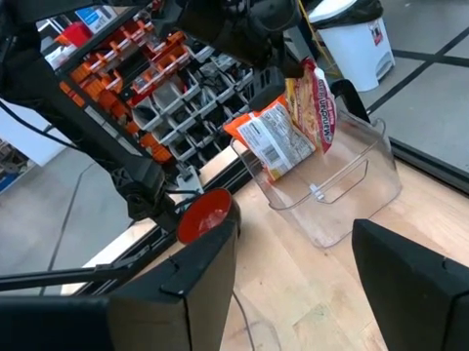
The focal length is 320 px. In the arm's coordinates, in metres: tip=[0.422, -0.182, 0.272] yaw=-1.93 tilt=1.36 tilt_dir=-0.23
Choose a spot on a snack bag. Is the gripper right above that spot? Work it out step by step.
Snack bag: pixel (311, 98)
Spot straight below the gripper: below the image
Gap right in the image ~ 0.002 m
Gap up in the image ~ 0.358 m
Image right, in the arm's axes = (cos(yaw), sin(yaw)) = (cos(-1.93), sin(-1.93)) = (-0.352, -0.936)
Image up, in the arm's axes = (-sin(yaw), cos(yaw)) = (0.936, -0.352)
Move = gap right * image right + gap up * image up = 0.002 * (-0.352, -0.936) + 0.358 * (0.936, -0.352) = (0.334, -0.128) m
Goal = tip + move = (0.422, -0.182) + (0.334, -0.128) = (0.756, -0.310) m
Distance to move = sqrt(0.334**2 + (-0.128)**2) = 0.358 m
Lined up (within 0.02 m)? 0.358 >= 0.02, so no
